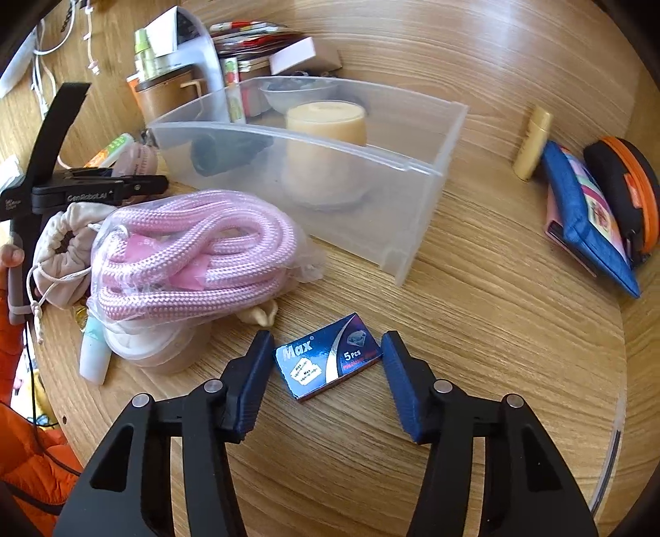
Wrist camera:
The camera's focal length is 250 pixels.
### How much farther away does the spot at x=331, y=80 sit than the spot at x=364, y=388? Reply in plain English.
How much farther the spot at x=331, y=80 is than the spot at x=364, y=388 from the camera: 3.7 in.

### Between the spot at x=299, y=167 and the spot at x=254, y=106, which is further from where the shot was taken? Reply in plain English.
Ranking the spot at x=254, y=106 and the spot at x=299, y=167 by depth, the farther comes out as the spot at x=254, y=106.

### Camera-to-spot at x=347, y=291 range? Reply in plain English.
The estimated depth of the spot at x=347, y=291 from the camera is 5.8 in.

### I'd like the distance from the camera to the spot at x=164, y=205. Reply in plain English.
Relative to the camera, the spot at x=164, y=205 sits at a depth of 4.5 in.

### For this image, determine the depth of the spot at x=319, y=80. Reply in plain English.
From where the picture was taken, the spot at x=319, y=80 is about 8.4 in away.

### I need the actual distance from the spot at x=164, y=205 to the spot at x=299, y=167, not the on-screen one. Reply in plain English.
The segment joining the spot at x=164, y=205 and the spot at x=299, y=167 has a length of 3.0 in.

